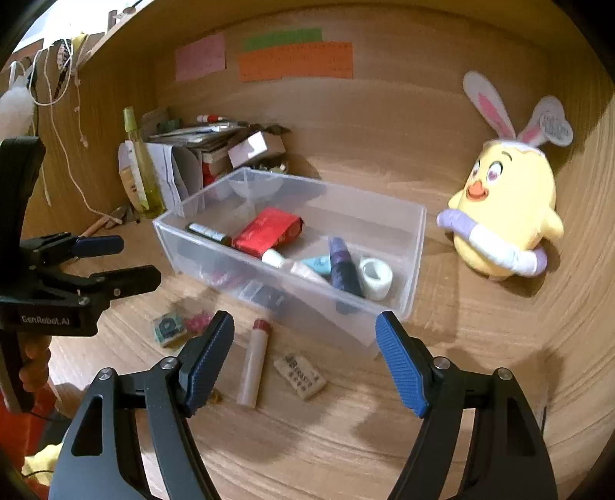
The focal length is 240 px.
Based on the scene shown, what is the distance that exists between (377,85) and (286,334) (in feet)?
1.17

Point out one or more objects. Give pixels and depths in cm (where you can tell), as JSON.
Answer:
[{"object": "green card", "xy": [167, 327], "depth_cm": 19.7}, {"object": "tape roll", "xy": [377, 277], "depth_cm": 23.6}, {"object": "red cap", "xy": [261, 325], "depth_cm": 20.3}, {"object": "clear plastic bin", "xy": [417, 239]}, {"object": "purple bottle", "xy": [344, 265], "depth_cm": 22.1}, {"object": "eraser", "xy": [302, 375], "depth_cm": 16.7}]

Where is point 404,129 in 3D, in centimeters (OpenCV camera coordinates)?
(15.5, -19.2, 30.2)

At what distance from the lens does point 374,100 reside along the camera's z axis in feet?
0.96

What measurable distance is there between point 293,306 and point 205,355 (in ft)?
0.37

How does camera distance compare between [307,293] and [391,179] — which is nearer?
[307,293]

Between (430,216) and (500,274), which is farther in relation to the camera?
(430,216)

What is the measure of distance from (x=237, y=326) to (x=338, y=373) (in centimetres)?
10.4

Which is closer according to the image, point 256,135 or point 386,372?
point 386,372

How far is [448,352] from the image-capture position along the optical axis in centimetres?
18.0

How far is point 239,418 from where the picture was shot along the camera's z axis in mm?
146

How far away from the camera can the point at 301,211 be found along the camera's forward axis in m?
0.32

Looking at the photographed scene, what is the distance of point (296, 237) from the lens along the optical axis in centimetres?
30.9

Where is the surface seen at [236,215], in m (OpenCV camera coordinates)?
(-0.098, -0.059, 0.336)

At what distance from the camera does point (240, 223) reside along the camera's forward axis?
1.126 ft

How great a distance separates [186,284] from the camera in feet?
0.84

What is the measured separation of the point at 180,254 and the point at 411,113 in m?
0.37

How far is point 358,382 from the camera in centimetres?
17.0
